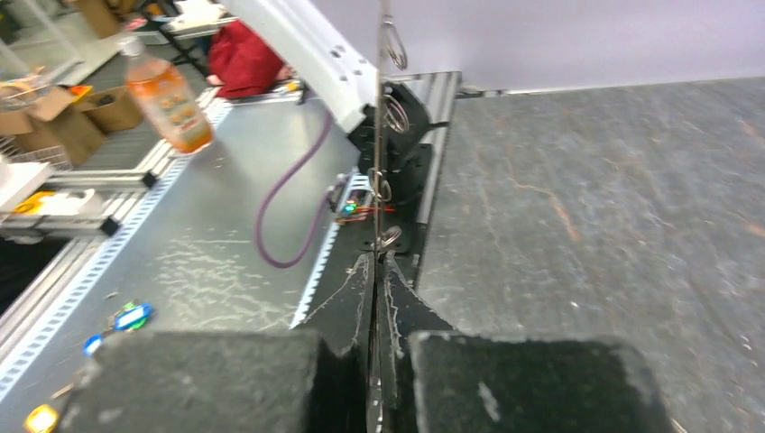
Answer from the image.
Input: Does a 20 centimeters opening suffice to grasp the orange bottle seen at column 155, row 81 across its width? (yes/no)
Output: yes
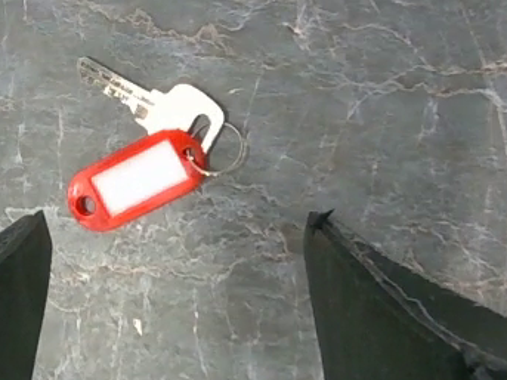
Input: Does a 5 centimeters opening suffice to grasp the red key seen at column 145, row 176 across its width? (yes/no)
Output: yes
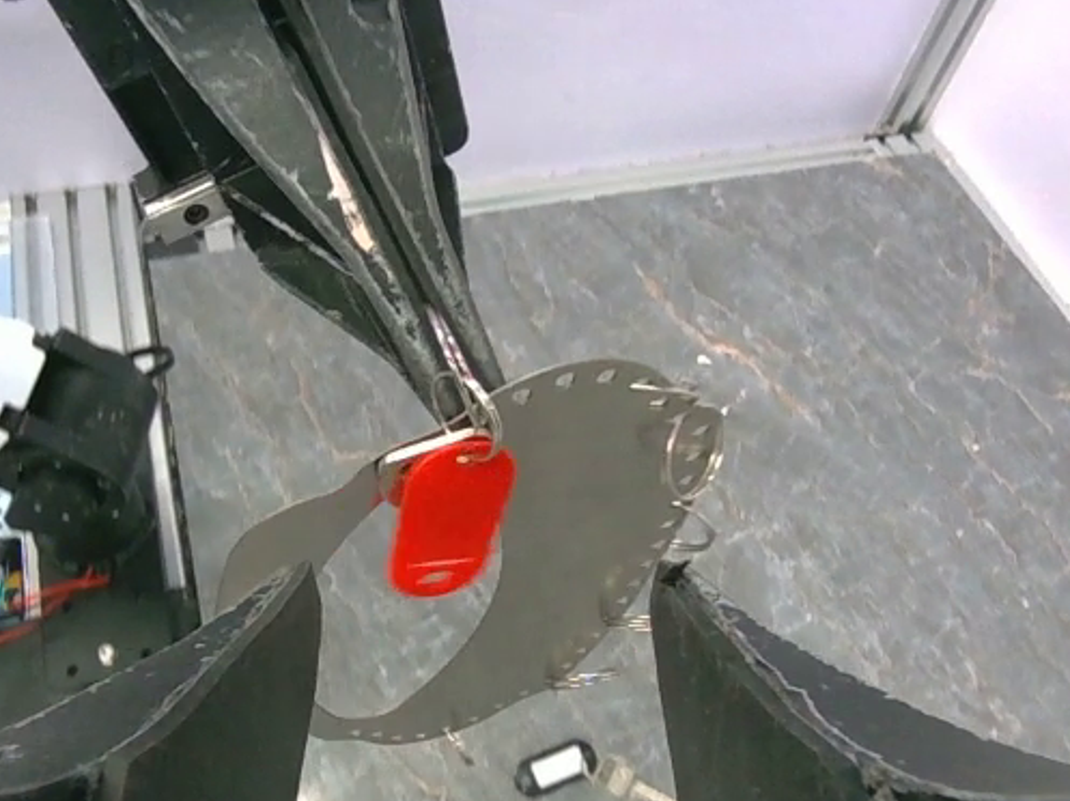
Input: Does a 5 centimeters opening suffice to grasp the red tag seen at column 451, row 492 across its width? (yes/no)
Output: yes
